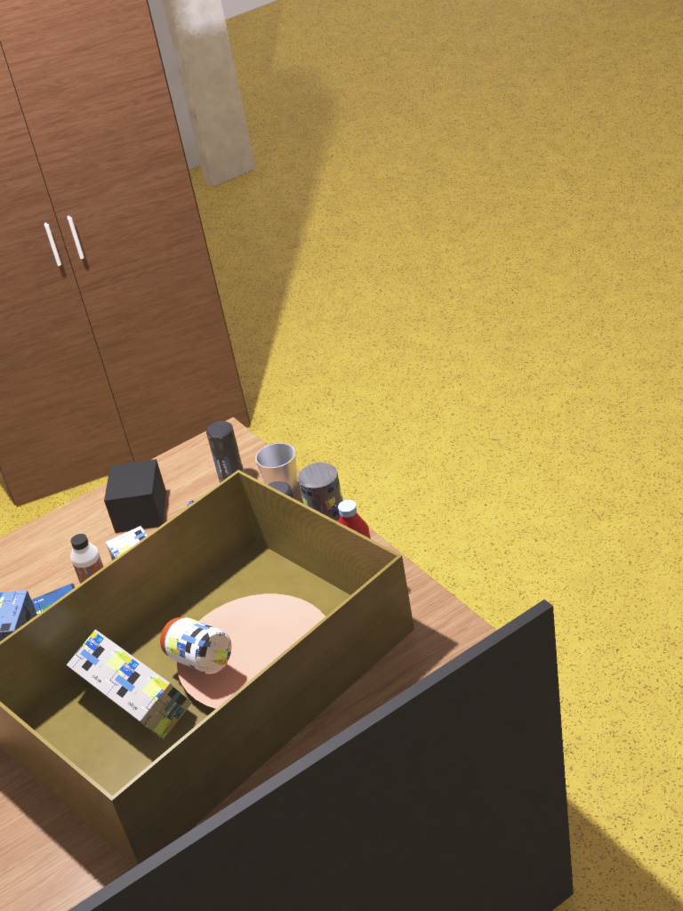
viewer distance to the box at pixel (135, 495)	2.4 metres
viewer distance to pixel (37, 584)	2.4 metres
the jar at pixel (196, 645) z distance from camera	2.0 metres
true distance the jar at pixel (196, 645) to pixel (32, 649)	0.3 metres
sensor-to-bottle at pixel (84, 557) distance	2.3 metres
sensor-to-pixel (144, 758) distance	2.0 metres
point-to-point distance the bottle at pixel (84, 557)–the box at pixel (135, 495)	0.2 metres
